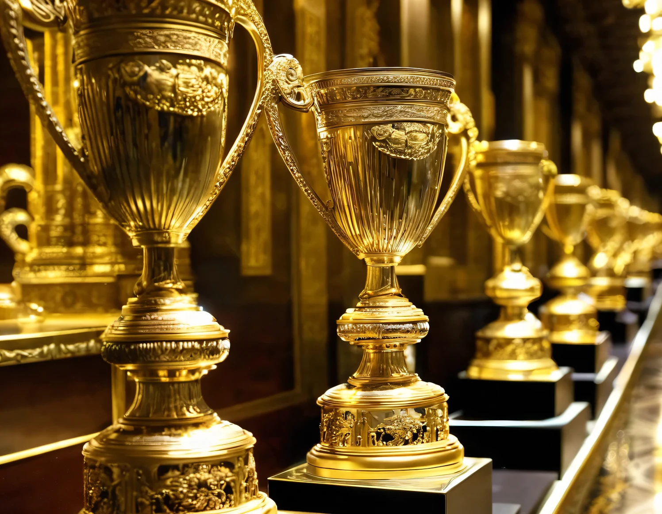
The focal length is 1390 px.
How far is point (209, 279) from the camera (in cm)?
185.4
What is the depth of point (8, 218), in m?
1.669
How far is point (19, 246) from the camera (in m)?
1.681
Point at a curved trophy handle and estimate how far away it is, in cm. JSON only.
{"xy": [302, 103], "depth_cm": 154.8}
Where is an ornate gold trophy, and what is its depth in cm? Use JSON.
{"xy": [517, 328], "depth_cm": 244.8}
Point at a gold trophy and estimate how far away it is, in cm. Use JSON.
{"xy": [379, 231], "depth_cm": 158.6}
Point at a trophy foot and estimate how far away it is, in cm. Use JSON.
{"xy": [386, 460], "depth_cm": 154.6}
